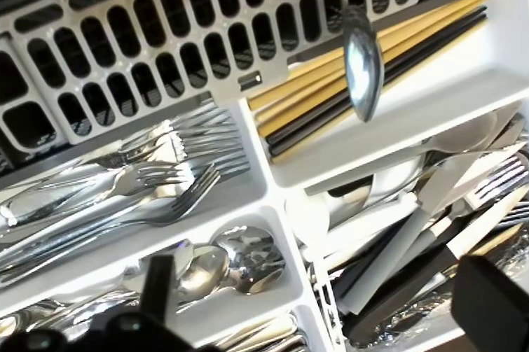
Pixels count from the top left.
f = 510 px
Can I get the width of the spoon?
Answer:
About 1.6 cm across.
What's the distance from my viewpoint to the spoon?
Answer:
Its depth is about 22.3 cm.
